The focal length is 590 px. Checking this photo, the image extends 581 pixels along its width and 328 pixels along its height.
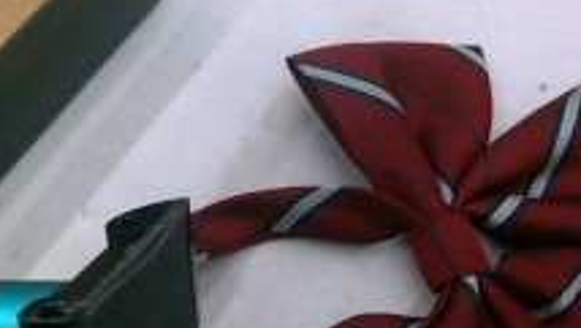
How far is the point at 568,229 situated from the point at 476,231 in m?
0.022

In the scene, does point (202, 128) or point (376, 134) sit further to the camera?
point (202, 128)

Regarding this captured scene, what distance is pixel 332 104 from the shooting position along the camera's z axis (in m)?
0.148

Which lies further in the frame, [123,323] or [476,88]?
[476,88]

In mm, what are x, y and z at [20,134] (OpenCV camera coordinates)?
(-73, -8, 169)

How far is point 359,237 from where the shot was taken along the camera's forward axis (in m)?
0.149

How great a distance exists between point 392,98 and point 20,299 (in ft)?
0.325

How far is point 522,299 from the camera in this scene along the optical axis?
0.440 ft

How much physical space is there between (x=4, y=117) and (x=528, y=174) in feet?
0.447

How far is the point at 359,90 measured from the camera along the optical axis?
149mm

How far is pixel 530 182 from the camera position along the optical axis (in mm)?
148

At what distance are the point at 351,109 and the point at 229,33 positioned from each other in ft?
0.185

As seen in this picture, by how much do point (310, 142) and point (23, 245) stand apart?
0.268ft

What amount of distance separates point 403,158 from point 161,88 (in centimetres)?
7.7

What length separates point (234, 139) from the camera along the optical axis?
17.0 cm

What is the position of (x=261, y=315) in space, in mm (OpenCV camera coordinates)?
(-7, 38, 148)

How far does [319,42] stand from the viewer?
0.180 metres

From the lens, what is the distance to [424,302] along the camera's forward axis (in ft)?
0.472

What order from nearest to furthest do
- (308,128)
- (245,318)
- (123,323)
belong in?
(123,323), (245,318), (308,128)

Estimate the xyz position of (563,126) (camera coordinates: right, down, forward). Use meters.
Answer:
(0.072, -0.010, 0.149)

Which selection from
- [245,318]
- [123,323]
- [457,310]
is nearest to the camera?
[123,323]

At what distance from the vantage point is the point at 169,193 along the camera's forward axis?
0.165m

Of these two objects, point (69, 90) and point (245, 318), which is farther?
point (69, 90)
